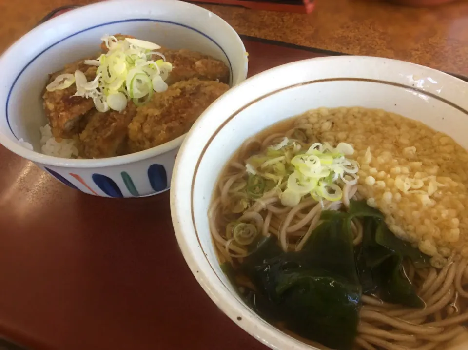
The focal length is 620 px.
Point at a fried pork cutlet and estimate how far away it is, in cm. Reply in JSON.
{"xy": [172, 112], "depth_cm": 32.9}
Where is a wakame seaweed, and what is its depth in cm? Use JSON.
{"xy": [384, 259], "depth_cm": 28.9}
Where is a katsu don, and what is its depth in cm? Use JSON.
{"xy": [128, 97], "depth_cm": 34.9}
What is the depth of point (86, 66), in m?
0.37
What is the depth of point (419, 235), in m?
0.29
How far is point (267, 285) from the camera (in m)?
0.28
